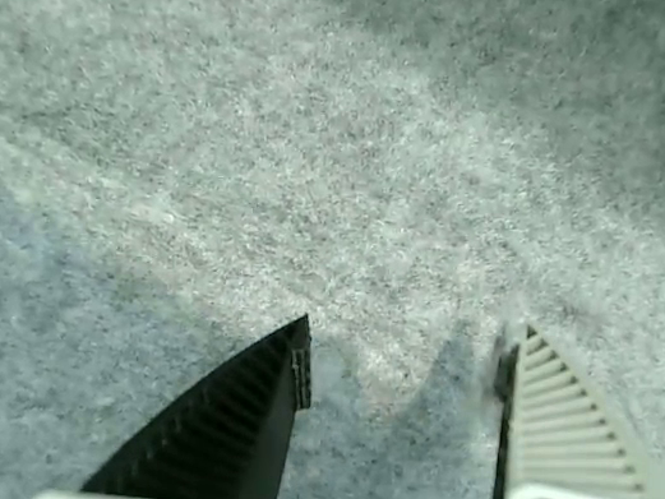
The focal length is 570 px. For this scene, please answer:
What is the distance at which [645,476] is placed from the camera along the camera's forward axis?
0.263 feet

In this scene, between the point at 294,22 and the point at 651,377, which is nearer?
the point at 294,22

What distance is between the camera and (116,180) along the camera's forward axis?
139 millimetres

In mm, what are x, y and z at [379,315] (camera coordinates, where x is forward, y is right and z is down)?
(151, 12, 17)

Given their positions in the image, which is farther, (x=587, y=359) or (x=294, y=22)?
(x=587, y=359)

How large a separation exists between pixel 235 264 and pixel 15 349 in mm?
60

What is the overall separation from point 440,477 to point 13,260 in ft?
0.42

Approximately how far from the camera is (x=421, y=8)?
133mm

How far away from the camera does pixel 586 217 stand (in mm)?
147

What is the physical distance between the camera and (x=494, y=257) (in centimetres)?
14.9

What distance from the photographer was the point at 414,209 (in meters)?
0.14

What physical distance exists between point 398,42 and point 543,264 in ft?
0.22

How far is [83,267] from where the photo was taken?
14.4cm

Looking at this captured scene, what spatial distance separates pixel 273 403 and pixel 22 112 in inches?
3.54

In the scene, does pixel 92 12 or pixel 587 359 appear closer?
pixel 92 12

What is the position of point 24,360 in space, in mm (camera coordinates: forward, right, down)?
(149, -79, 28)

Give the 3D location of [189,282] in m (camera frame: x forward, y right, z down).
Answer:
(0.146, -0.036, 0.008)

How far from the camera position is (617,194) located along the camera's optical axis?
14.6 cm

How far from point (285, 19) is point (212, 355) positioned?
3.34 inches

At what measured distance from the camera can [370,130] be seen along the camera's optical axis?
0.457 ft

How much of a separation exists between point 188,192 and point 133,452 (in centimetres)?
7.0
